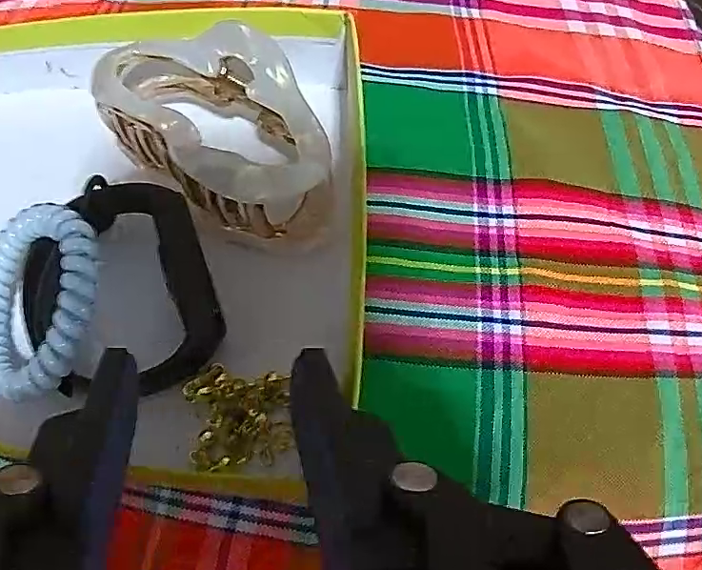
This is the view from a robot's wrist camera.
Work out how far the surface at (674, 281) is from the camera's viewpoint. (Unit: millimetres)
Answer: around 176mm
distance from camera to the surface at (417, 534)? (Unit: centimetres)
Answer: around 7.8cm
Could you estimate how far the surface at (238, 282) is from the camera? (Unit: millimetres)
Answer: around 169mm
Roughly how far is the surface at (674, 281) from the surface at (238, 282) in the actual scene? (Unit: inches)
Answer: around 5.7in
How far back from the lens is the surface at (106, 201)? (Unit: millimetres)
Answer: around 159mm
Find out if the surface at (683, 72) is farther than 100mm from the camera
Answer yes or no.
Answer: yes
